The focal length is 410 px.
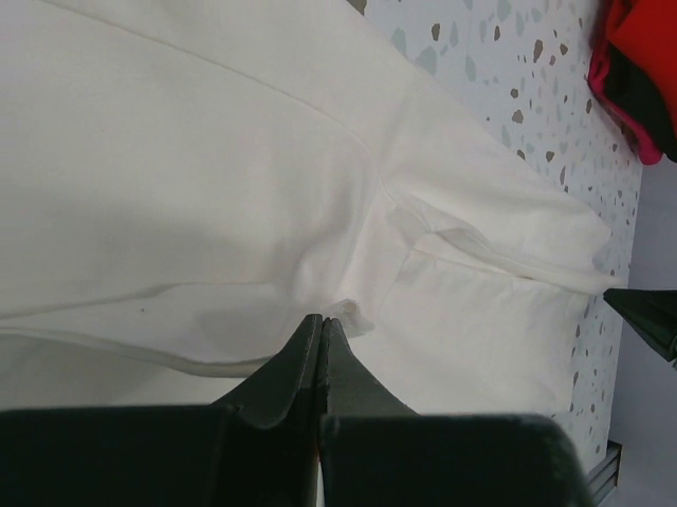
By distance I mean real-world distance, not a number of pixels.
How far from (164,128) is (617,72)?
490 millimetres

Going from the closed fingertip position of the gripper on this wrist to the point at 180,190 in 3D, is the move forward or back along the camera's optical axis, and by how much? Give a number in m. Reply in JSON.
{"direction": "forward", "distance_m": 0.026}

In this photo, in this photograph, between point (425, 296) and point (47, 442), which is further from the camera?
point (425, 296)

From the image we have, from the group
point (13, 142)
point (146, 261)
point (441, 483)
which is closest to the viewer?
point (441, 483)

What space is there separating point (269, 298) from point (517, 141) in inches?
10.97

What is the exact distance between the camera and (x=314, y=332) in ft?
0.405

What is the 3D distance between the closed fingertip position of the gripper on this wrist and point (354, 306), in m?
0.094

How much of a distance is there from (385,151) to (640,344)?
25.56 inches

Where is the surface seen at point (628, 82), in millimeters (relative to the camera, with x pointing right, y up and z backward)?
(309, 190, -444)

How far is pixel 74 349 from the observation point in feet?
0.501

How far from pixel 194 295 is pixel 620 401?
0.768 metres

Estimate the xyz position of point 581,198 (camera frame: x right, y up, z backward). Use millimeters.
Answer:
(276, 69, -478)

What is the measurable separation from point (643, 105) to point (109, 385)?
22.55 inches

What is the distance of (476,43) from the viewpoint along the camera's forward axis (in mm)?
309

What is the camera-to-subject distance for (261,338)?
19.8 centimetres

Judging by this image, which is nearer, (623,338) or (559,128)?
(559,128)

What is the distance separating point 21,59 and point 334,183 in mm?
138

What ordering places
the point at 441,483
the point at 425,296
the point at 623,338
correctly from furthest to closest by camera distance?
the point at 623,338 → the point at 425,296 → the point at 441,483

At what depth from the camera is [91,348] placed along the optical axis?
0.153 meters

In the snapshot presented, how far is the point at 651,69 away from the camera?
42.9 cm

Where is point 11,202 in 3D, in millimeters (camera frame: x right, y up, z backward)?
(-113, 18, -137)

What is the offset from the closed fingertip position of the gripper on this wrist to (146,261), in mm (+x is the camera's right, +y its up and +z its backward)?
(-73, 23, -20)

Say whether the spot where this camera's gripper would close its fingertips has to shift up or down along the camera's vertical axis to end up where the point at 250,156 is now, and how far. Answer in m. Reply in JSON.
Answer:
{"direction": "up", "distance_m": 0.072}

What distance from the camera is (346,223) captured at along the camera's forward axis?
0.757ft

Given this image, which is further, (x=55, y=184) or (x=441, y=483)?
(x=55, y=184)

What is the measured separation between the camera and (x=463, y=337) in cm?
33.4

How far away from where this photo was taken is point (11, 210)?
0.452 ft
